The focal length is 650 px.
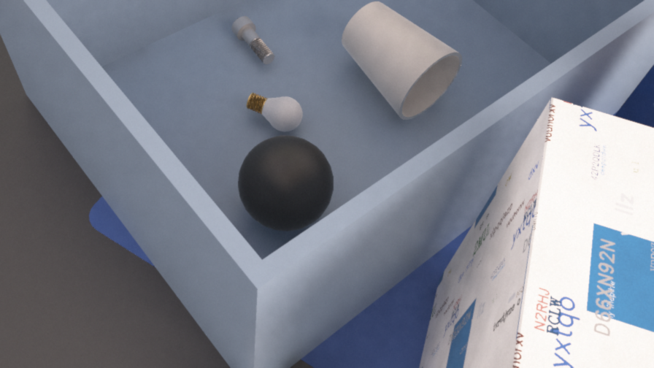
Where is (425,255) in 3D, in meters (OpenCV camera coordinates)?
(0.070, 0.051, 0.457)

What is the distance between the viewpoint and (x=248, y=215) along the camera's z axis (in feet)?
1.55

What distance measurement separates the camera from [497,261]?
299mm

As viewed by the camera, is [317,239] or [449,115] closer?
[317,239]

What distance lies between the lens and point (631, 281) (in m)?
0.25

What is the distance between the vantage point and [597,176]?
0.895 feet

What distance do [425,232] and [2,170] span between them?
31.1 centimetres

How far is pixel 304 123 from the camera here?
524 mm

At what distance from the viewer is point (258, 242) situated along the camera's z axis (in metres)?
0.46

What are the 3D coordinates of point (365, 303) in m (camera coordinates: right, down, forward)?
(0.026, 0.080, 0.434)

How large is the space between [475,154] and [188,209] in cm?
15.5

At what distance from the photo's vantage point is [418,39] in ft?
1.63

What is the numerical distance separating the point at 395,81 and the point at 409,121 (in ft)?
0.17

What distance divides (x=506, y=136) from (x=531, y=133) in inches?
2.01

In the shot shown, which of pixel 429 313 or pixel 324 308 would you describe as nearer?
pixel 324 308

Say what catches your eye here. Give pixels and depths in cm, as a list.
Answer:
- bulb (277,111): 49.7 cm
- ball (285,183): 41.9 cm
- cup (400,58): 49.4 cm
- bolt (252,39): 54.8 cm

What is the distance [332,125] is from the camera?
526mm

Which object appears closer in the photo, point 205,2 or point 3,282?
point 3,282
